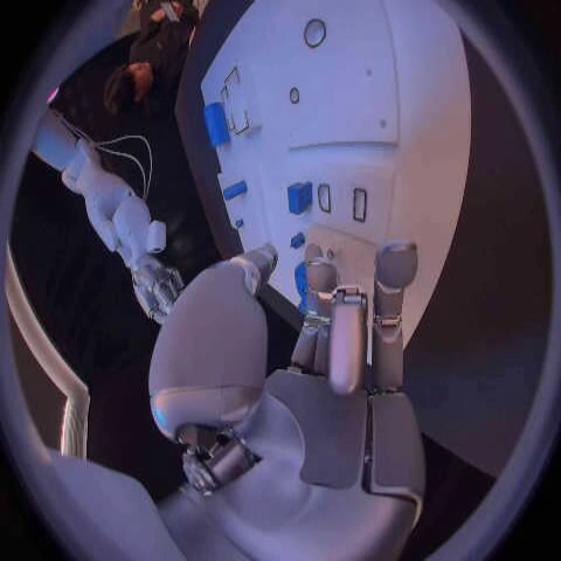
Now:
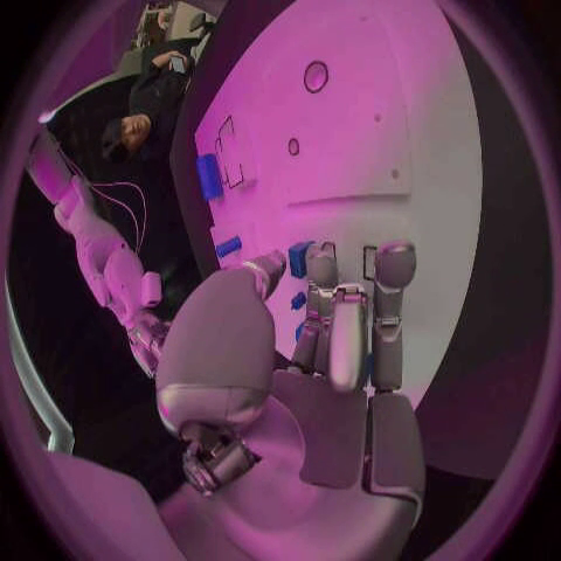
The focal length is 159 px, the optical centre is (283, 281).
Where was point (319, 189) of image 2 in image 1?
[317, 135]
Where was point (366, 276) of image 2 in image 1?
[356, 217]
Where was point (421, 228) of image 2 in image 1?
[408, 177]
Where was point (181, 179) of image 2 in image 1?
[188, 128]
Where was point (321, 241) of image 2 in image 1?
[318, 182]
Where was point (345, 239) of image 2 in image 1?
[339, 181]
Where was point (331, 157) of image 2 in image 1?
[327, 106]
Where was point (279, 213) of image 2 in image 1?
[282, 156]
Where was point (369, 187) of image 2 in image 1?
[361, 134]
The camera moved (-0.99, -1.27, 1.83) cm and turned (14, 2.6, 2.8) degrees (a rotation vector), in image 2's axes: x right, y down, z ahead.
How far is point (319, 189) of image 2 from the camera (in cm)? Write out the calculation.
Same point in image 1: (317, 135)
Lens distortion: too large to triangulate
Depth by eye ≈ 11.9 cm
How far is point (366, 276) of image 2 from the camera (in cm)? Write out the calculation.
Same point in image 1: (356, 217)
Lens distortion: too large to triangulate
Depth by eye ≈ 11.8 cm
